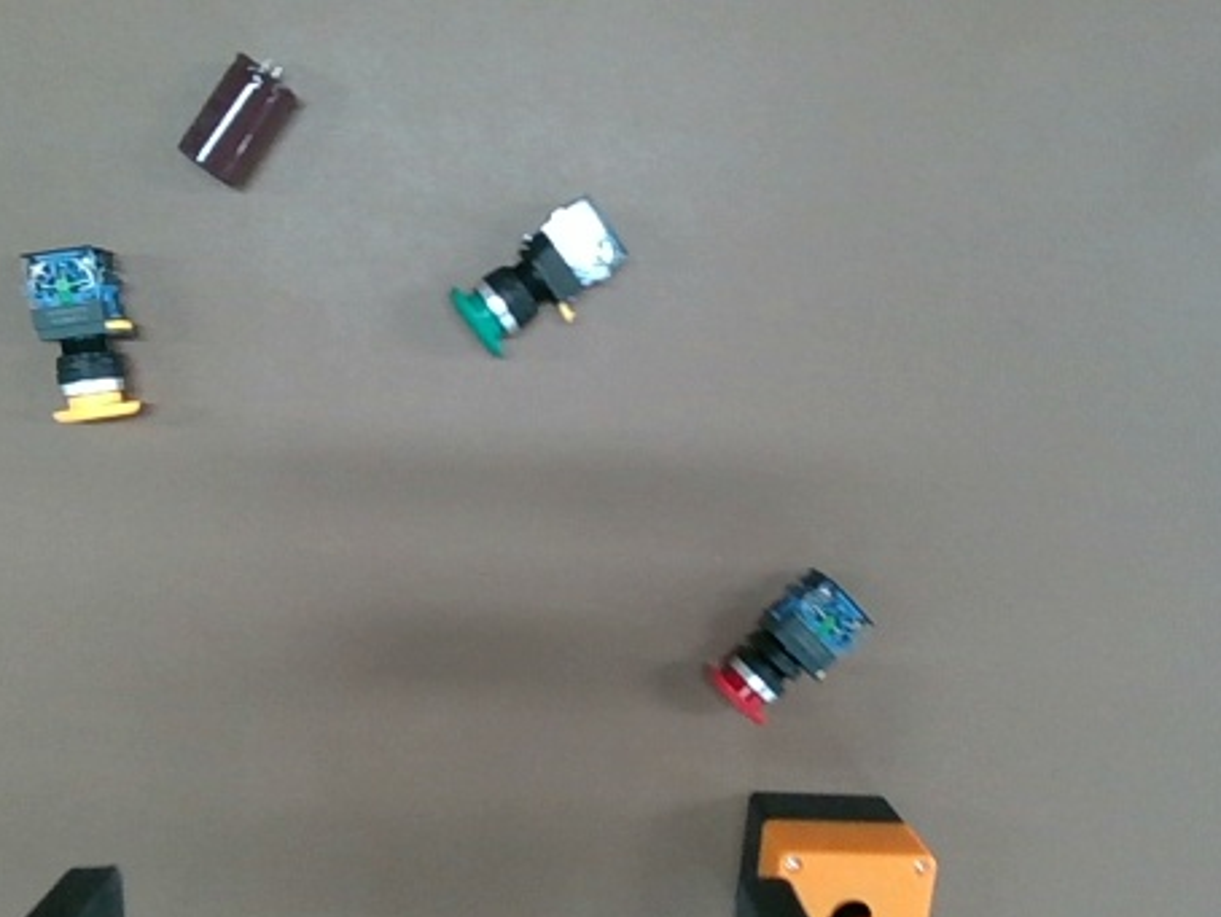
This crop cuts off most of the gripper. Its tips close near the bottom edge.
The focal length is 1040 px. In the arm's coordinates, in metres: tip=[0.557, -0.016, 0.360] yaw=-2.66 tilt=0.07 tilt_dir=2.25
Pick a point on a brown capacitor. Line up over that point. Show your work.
Brown capacitor: pixel (246, 111)
Going straight down, the gripper lands at: (467, 501)
Offset right in the picture: about -0.094 m
Offset up in the picture: about 0.181 m
Picture right, in the arm's axes = (cos(yaw), sin(yaw)) = (cos(-2.66), sin(-2.66)) = (-0.886, -0.463)
Picture up, in the arm's axes = (-sin(yaw), cos(yaw)) = (0.463, -0.886)
Move = offset right * picture right + offset up * picture up = -0.094 * (-0.886, -0.463) + 0.181 * (0.463, -0.886) = (0.167, -0.117) m
Target = tip + move = (0.557, -0.016) + (0.167, -0.117) = (0.724, -0.133) m
Length of the move = sqrt(0.167^2 + (-0.117)^2) = 0.204 m
Lined up before the move (within 0.02 m)? 0.204 >= 0.02, so no
